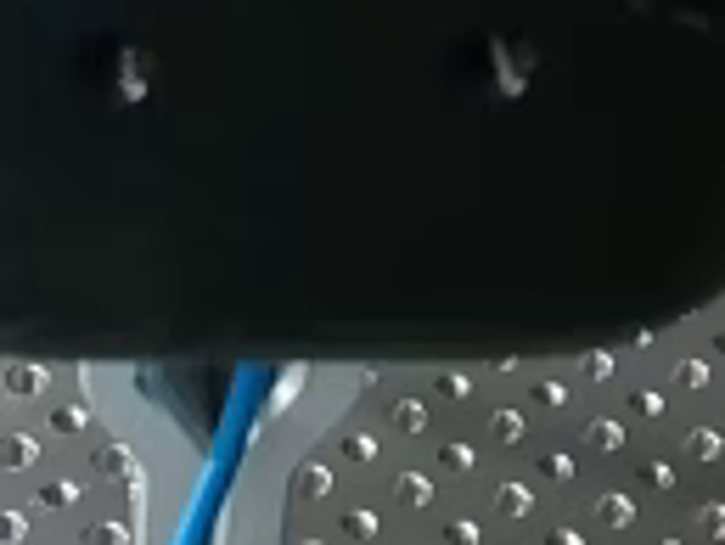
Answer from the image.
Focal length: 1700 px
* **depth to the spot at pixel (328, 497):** 34.4 cm
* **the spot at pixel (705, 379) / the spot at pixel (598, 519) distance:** 5.0 cm
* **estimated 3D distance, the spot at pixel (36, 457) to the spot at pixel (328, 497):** 6.0 cm
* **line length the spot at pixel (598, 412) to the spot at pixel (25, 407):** 12.1 cm
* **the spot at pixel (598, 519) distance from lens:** 35.2 cm
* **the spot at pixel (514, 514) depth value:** 35.5 cm
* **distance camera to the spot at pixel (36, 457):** 34.0 cm
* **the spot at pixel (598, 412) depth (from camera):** 37.3 cm
